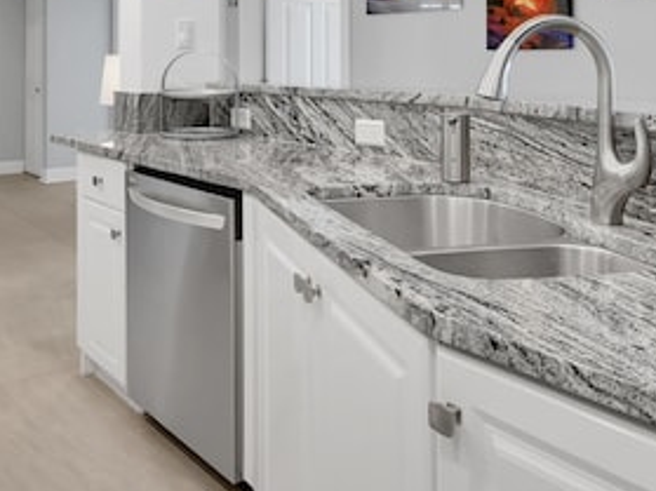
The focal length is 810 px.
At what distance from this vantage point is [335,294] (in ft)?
4.48

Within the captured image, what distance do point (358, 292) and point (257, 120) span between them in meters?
1.99

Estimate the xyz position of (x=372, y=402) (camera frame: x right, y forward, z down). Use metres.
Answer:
(0.06, 1.19, 0.22)

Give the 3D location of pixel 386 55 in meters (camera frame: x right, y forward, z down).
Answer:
(0.37, 5.15, -1.22)

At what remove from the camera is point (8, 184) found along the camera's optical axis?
763 cm

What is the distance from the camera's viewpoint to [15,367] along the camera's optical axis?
2.99 meters

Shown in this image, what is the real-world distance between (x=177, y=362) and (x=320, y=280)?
98cm

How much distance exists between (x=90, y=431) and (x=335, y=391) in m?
1.41

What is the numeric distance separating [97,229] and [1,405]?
664mm

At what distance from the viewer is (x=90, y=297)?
2823 mm

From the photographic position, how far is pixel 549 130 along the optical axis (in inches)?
72.4

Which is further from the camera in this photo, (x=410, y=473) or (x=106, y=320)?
(x=106, y=320)

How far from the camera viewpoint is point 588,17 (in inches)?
158

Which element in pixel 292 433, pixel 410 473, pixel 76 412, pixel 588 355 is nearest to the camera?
pixel 588 355

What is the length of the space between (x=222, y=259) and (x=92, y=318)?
3.18 ft

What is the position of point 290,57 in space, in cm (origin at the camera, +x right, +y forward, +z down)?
(-30, 629, -149)

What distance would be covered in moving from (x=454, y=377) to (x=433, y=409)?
0.05 metres

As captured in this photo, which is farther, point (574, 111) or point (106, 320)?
point (106, 320)

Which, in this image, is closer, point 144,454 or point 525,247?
point 525,247

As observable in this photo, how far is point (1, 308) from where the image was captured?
145 inches

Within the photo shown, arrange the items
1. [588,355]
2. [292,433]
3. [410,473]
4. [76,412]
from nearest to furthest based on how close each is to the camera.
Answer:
[588,355] → [410,473] → [292,433] → [76,412]

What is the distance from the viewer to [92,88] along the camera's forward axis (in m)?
8.05

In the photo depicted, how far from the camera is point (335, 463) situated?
1373mm
